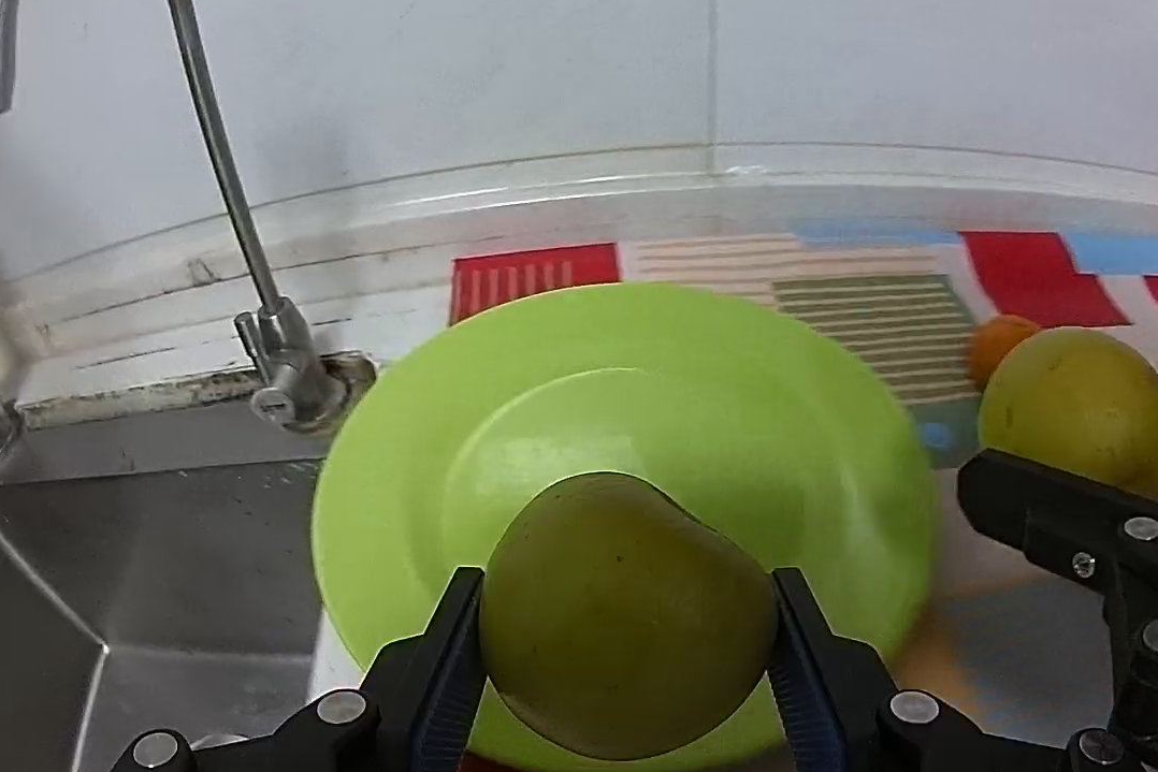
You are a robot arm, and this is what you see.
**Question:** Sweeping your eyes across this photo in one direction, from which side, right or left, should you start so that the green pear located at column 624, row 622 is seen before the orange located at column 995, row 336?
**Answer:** Left.

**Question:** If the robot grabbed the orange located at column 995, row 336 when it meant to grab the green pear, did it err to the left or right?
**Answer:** Right.

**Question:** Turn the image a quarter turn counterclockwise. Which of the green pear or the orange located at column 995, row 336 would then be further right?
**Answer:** The green pear.

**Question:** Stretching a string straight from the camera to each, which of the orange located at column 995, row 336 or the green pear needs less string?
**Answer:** The green pear.

